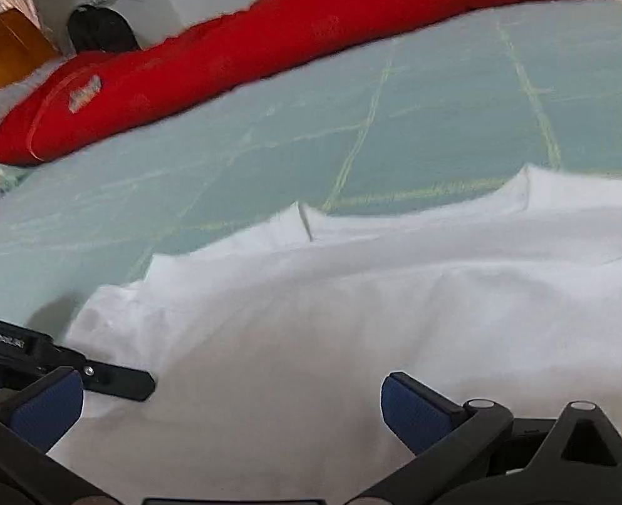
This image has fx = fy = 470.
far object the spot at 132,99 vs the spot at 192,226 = the spot at 132,99
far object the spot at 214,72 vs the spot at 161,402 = the spot at 214,72
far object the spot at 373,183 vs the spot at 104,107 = the spot at 104,107
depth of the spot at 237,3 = 2260 mm
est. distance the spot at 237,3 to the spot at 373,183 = 2371 mm
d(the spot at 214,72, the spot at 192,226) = 464 mm
